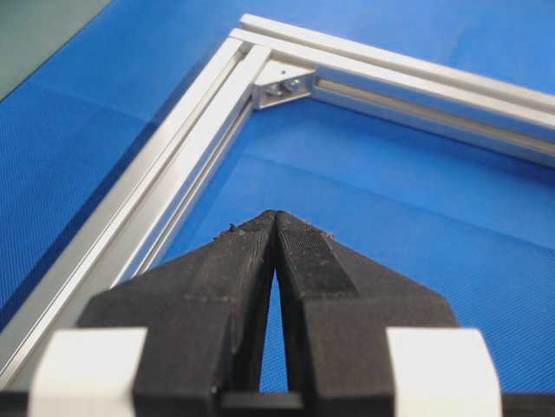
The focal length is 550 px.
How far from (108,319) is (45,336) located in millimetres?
165

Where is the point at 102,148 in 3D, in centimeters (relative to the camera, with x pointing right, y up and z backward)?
(-9.3, 3.2, -31.1)

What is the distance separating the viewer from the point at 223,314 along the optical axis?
71 mm

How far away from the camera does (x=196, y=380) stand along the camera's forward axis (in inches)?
2.40

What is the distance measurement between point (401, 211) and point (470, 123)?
7.8 centimetres

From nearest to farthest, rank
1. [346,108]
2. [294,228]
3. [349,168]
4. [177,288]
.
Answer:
1. [177,288]
2. [294,228]
3. [349,168]
4. [346,108]

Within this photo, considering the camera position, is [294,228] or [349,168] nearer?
[294,228]

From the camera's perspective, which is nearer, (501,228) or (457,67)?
(501,228)

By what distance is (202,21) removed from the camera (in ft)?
1.30

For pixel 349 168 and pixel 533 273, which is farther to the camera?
pixel 349 168

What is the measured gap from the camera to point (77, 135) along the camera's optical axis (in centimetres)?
31.6

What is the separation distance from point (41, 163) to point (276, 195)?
0.424 ft

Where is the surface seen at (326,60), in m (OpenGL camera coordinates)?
(0.035, 0.087, -0.335)

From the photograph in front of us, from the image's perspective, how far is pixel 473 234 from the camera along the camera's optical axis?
289 millimetres

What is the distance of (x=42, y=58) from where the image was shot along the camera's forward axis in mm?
360

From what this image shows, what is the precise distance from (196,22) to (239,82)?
0.10 m

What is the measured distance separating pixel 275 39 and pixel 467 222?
0.16m

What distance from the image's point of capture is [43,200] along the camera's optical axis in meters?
0.28

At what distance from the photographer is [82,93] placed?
34.0 centimetres

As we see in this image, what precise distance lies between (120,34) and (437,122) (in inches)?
8.68

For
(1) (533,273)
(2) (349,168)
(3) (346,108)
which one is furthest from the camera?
(3) (346,108)

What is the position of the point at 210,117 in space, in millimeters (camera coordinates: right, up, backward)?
(-31, 47, -298)

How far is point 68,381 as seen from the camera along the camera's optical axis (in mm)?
62
